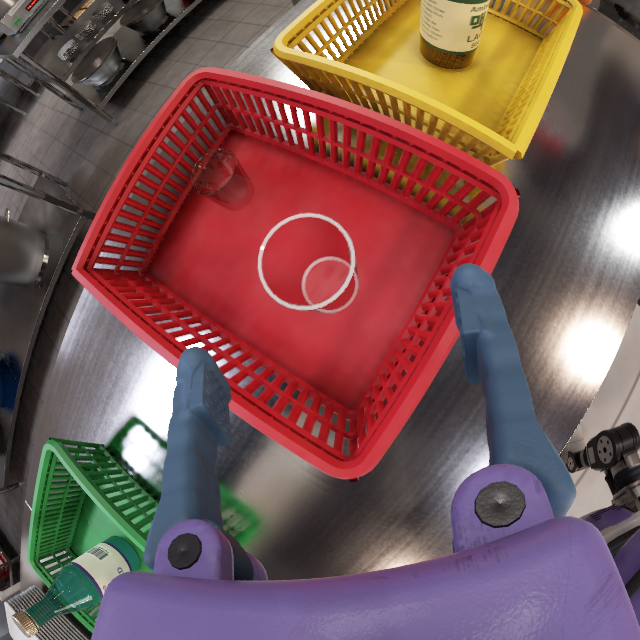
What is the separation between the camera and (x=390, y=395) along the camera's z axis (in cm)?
23.9

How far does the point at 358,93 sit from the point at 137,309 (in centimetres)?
28.7

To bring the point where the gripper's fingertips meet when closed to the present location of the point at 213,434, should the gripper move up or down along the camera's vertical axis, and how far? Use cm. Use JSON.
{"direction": "down", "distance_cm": 3.5}

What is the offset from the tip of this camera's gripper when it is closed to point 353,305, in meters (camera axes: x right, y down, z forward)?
(0.026, -0.019, 0.167)

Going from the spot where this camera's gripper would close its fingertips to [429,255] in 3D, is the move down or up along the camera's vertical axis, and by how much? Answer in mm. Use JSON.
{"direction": "up", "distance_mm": 66}

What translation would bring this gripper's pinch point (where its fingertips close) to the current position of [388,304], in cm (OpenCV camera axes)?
(5.7, -2.0, 16.2)

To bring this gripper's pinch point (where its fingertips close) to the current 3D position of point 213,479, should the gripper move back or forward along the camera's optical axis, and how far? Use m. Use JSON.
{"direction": "back", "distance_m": 0.044}

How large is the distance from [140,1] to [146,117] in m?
0.948

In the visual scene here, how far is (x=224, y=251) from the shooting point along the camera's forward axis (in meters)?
0.329

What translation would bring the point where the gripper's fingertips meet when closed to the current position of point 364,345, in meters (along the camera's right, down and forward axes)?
(0.036, 0.017, 0.164)

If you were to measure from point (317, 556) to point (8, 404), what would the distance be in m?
2.111

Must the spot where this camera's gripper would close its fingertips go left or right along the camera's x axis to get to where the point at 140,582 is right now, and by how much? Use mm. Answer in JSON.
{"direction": "left", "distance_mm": 36}

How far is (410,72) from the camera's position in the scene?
0.302 metres

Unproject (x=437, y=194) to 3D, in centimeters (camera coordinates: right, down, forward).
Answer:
(10.1, -10.8, 26.1)

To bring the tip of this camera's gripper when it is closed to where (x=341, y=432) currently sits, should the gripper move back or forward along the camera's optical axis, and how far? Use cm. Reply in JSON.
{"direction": "forward", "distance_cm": 12.2}

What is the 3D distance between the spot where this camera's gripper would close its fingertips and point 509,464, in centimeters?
9.2

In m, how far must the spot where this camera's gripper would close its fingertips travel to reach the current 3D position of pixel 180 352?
0.159

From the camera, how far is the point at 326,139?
274 mm

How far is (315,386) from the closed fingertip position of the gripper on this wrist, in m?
0.179

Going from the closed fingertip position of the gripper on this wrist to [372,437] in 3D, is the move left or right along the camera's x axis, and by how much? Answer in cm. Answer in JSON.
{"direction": "right", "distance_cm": 3.1}
